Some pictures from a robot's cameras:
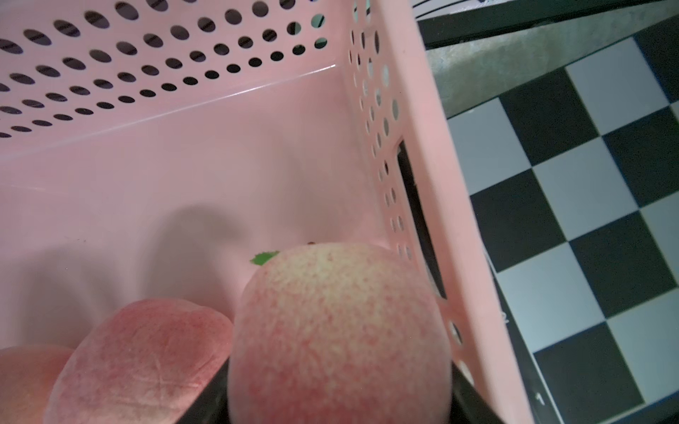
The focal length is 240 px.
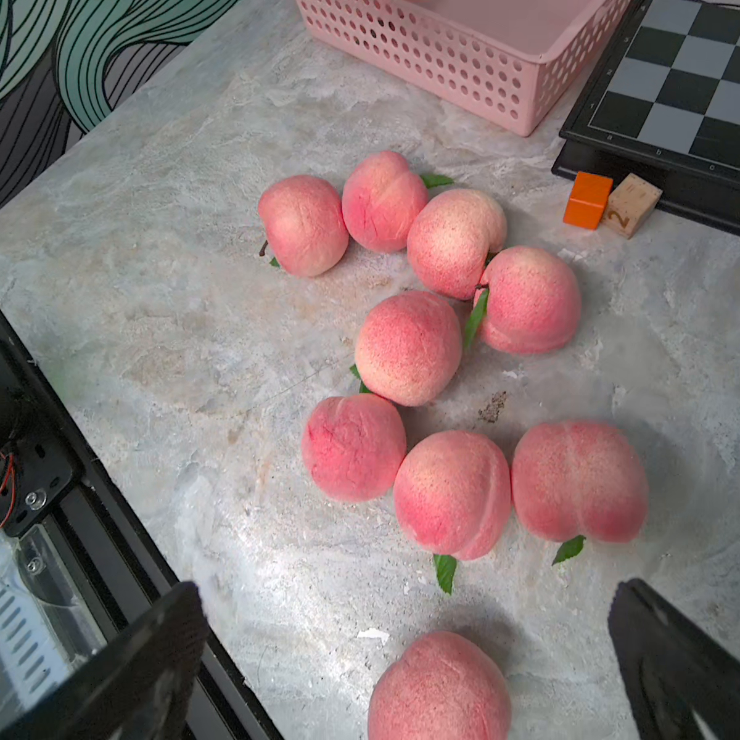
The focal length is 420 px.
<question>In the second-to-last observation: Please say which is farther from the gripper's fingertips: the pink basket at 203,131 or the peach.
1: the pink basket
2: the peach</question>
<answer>1: the pink basket</answer>
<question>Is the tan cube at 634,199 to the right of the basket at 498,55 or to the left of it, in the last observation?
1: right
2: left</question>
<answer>1: right</answer>
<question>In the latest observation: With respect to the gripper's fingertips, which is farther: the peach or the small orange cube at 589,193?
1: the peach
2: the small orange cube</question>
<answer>2: the small orange cube</answer>
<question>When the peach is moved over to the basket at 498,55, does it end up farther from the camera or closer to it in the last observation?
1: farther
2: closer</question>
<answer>1: farther</answer>
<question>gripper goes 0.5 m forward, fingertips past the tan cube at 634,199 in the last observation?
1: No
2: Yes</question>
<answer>2: Yes</answer>
